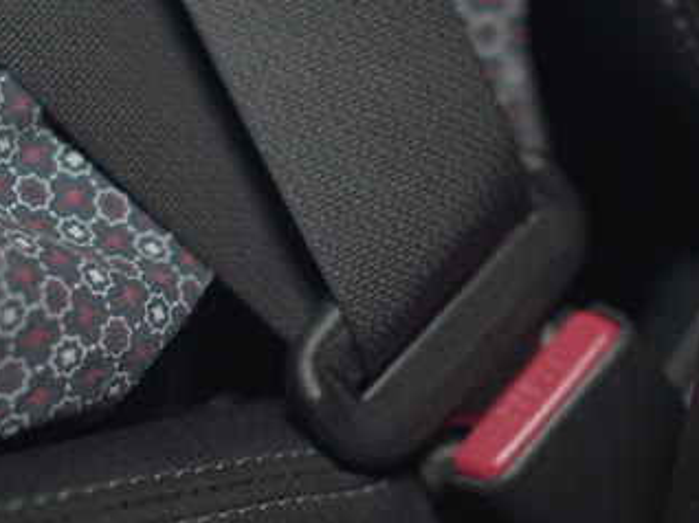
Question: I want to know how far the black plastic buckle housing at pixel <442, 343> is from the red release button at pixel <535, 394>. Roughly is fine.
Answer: around 2 cm

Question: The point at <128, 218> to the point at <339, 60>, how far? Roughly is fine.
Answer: around 4 cm

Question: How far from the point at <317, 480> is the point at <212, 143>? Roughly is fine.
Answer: around 6 cm

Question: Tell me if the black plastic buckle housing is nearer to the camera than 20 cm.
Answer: no

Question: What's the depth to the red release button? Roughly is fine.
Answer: around 25 cm

